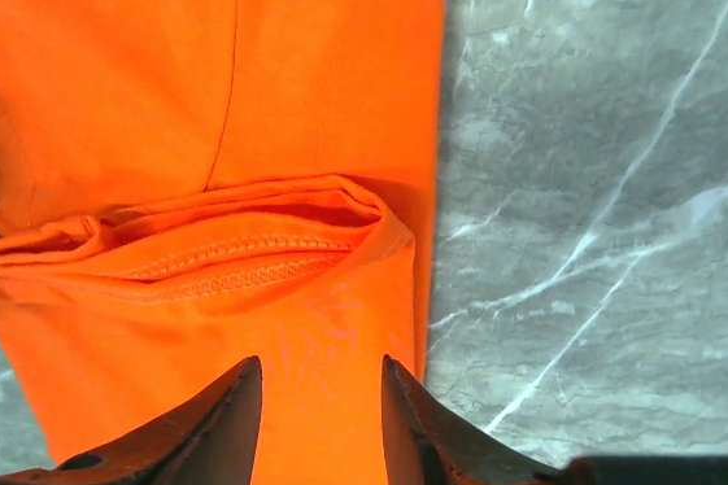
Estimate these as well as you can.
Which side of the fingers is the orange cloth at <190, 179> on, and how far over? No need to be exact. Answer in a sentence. The left/right gap between the gripper fingers and the orange cloth at <190, 179> measures 0.05 meters to the left.
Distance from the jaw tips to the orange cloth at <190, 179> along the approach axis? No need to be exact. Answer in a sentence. Measured along the approach axis, the fingertips are short of the orange cloth at <190, 179> by 0.08 meters.
